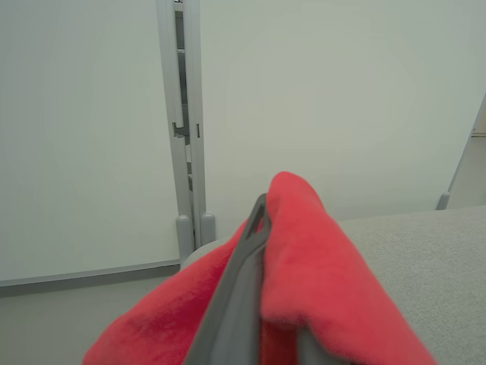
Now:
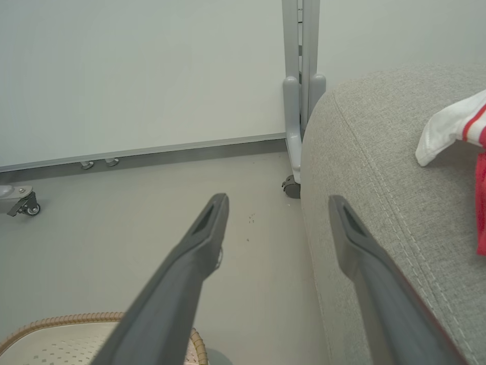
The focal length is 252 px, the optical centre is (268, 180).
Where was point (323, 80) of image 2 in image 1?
[212, 218]
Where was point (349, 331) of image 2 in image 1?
out of view
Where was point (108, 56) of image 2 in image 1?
out of view
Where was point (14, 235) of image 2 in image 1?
out of view
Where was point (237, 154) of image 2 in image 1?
[130, 279]
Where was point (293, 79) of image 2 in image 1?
[185, 217]
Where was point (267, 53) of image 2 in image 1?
[160, 197]
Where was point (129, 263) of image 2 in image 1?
out of view
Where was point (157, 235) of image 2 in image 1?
out of view
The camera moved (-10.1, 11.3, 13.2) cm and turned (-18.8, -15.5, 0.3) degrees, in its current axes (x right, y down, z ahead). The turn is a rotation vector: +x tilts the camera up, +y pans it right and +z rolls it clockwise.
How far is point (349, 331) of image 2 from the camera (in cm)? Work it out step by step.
Same point in image 1: out of view, so can't triangulate
Depth ≈ 20.7 cm
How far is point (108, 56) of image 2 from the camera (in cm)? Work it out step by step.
Same point in image 1: out of view, so can't triangulate
Depth ≈ 56.4 cm
